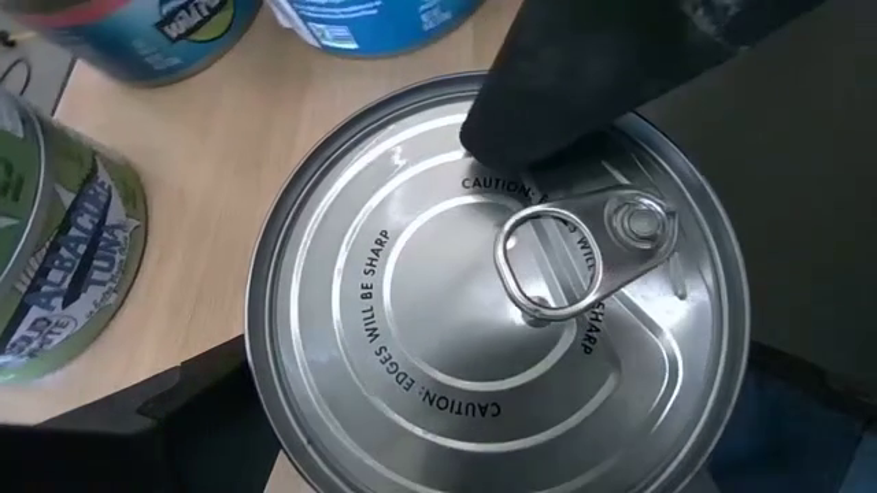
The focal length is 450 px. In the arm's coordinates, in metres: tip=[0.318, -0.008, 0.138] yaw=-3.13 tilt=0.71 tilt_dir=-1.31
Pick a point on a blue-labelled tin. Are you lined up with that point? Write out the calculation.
Blue-labelled tin: at (151, 40)
Where the gripper would land if lowered straight down: (483, 328)
Error right in the image ~ -0.106 m
Error up in the image ~ 0.097 m
Image right, in the arm's axes = (cos(yaw), sin(yaw)) = (cos(-3.13), sin(-3.13)) = (-1.000, -0.012)
Image up, in the arm's axes = (-sin(yaw), cos(yaw)) = (0.012, -1.000)
Move = error right * image right + error up * image up = -0.106 * (-1.000, -0.012) + 0.097 * (0.012, -1.000) = (0.107, -0.096) m
Goal = tip + move = (0.318, -0.008) + (0.107, -0.096) = (0.425, -0.104) m
Length of the move = sqrt(0.107**2 + (-0.096)**2) = 0.144 m
Lined up (within 0.02 m)? 0.144 >= 0.02, so no
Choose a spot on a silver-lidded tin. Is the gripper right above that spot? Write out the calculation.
Silver-lidded tin: at (443, 388)
Where the gripper would land if lowered straight down: (483, 328)
Error right in the image ~ -0.003 m
Error up in the image ~ -0.015 m
Image right, in the arm's axes = (cos(yaw), sin(yaw)) = (cos(-3.13), sin(-3.13)) = (-1.000, -0.012)
Image up, in the arm's axes = (-sin(yaw), cos(yaw)) = (0.012, -1.000)
Move = error right * image right + error up * image up = -0.003 * (-1.000, -0.012) + (-0.015) * (0.012, -1.000) = (0.003, 0.015) m
Goal = tip + move = (0.318, -0.008) + (0.003, 0.015) = (0.321, 0.007) m
Length of the move = sqrt(0.003**2 + 0.015**2) = 0.015 m
Lined up (within 0.02 m)? 0.015 < 0.02, so yes
